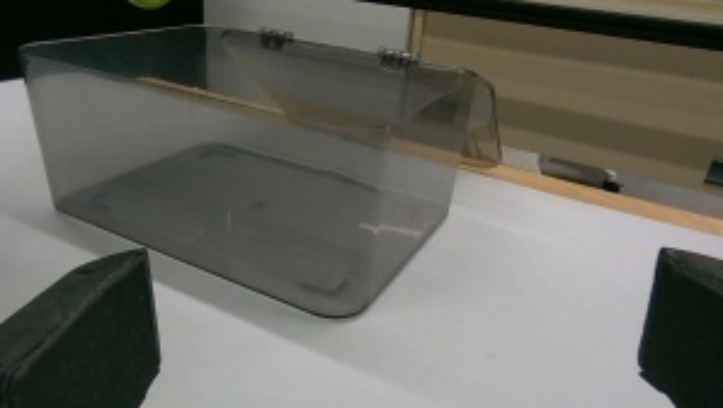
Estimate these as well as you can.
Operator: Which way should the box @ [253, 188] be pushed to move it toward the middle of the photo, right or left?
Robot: Right
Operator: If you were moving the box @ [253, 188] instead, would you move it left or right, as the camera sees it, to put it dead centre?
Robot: Right
